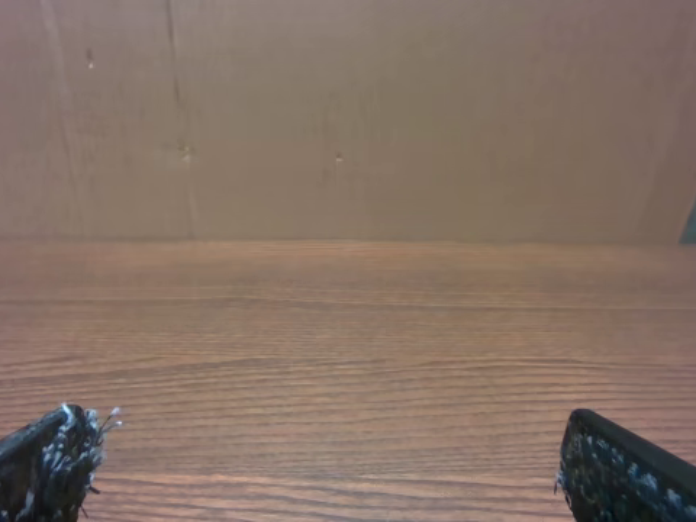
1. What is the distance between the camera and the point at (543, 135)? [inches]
23.2
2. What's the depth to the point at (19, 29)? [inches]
20.4
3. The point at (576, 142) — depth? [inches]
23.4
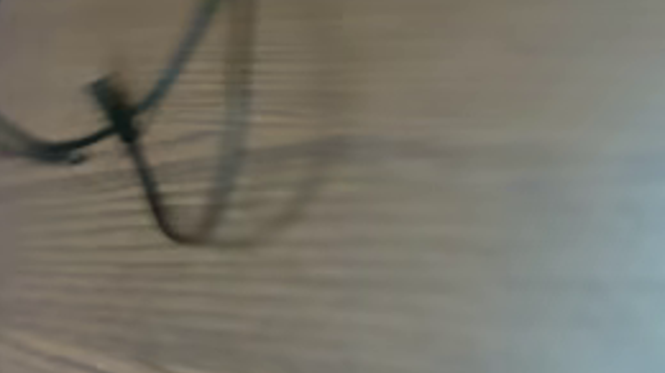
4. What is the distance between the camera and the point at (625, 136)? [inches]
12.2
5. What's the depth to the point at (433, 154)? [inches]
14.3
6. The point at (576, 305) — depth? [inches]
12.4
